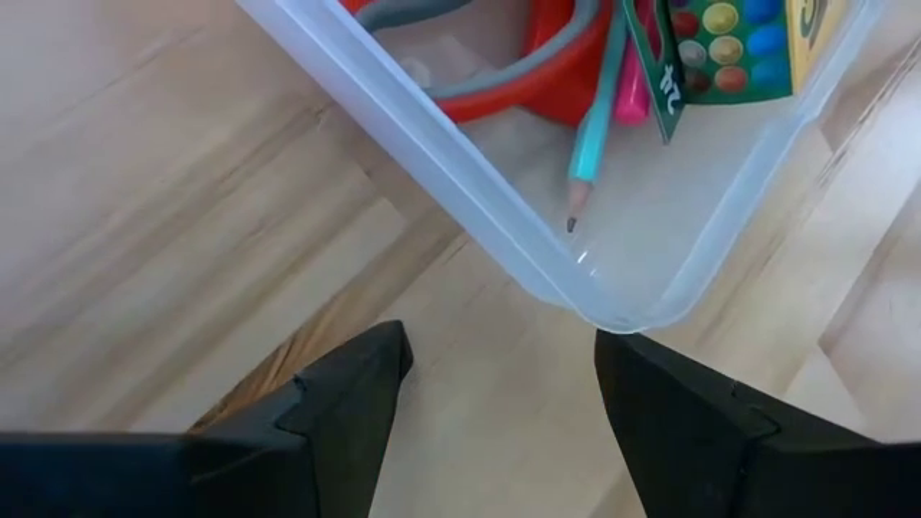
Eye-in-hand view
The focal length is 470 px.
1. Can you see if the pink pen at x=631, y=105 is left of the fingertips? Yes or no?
No
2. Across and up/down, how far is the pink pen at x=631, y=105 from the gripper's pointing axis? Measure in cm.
Right by 3.0 centimeters; up by 5.3 centimeters
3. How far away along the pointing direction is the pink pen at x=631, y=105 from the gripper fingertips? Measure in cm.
Roughly 2.1 centimeters
